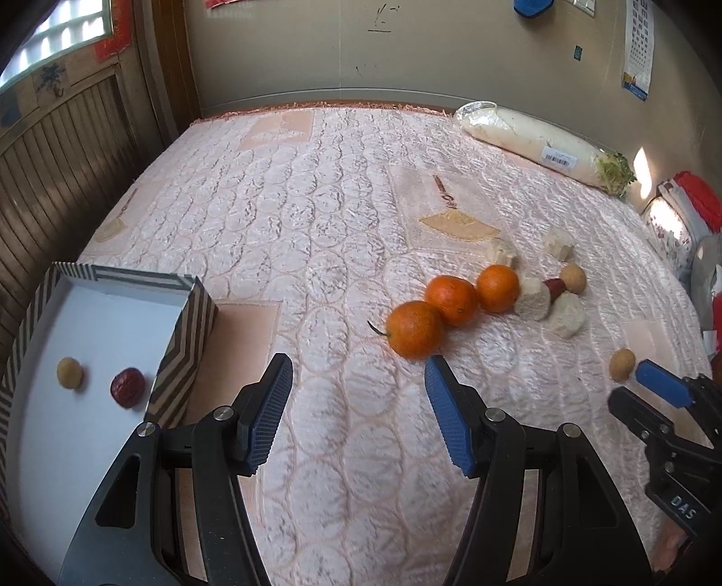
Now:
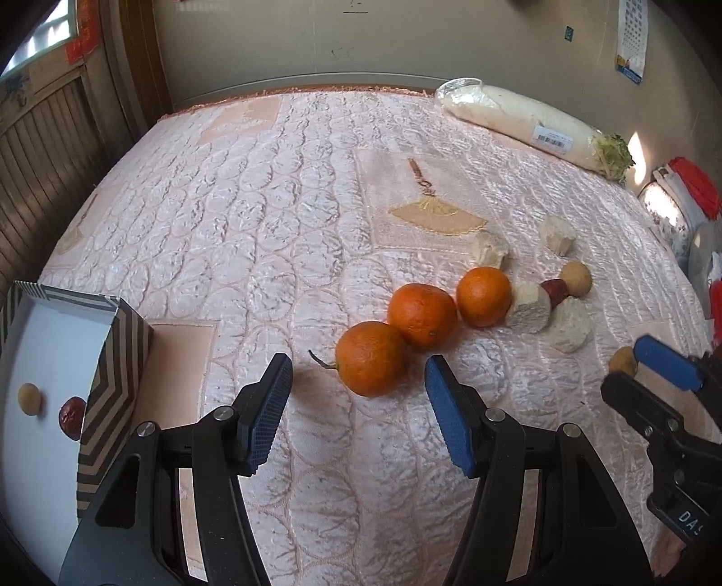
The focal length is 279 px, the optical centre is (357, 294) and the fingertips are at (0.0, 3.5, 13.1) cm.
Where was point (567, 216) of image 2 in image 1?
[569, 227]
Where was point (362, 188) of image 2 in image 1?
[396, 199]
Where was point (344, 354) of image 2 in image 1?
[396, 322]
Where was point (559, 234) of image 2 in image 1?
[559, 242]
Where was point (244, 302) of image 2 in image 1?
[304, 287]
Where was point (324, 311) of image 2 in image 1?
[371, 296]
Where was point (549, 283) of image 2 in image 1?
[550, 281]
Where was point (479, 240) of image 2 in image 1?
[492, 245]
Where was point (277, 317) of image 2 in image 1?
[333, 300]
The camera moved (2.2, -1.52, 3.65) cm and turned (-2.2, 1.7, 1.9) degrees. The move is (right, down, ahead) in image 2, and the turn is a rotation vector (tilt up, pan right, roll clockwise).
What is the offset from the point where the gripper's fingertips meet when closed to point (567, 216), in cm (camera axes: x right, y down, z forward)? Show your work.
Same point in image 1: (569, 227)
Lens distortion: too large to triangulate
Estimated depth ≈ 21.4 cm
Right of the camera ≈ 21.3 cm
Down from the camera ≈ -8.0 cm
Offset = (right, down, depth) - fingertips = (21.3, -8.0, 21.4) - (0.0, 3.5, 13.1) = (21.3, -11.5, 8.3) cm
Between the fingers? no
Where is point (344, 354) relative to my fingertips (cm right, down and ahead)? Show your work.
Same point in image 1: (396, 322)
Lens distortion: small
With the camera's turn undone = (396, 322) rotated by (2.2, -1.7, -1.9) degrees = (388, 310)
Shift in x = 388 - 344 = 44 px
Pixels from centre = 388 - 357 = 31 px
Depth = (focal length * move right - pixels from centre * move ahead) / shift = (279 * 2.2 - 31 * 3.65) / 44 = (613.8 - 113.15) / 44 = 500.65 / 44 = 11.4 cm
Right of the camera = (x - centre x) * depth / focal length = (344 - 357) * 11.4 / 279 = -0.5 cm
Down from the camera = (y - centre y) * depth / focal length = (354 - 294) * 11.4 / 279 = 2.5 cm
Offset = (right, down, depth) - fingertips = (-0.5, 2.5, 11.4) - (0.0, 3.5, 13.1) = (-0.5, -1.0, -1.7) cm
Between the fingers? maybe
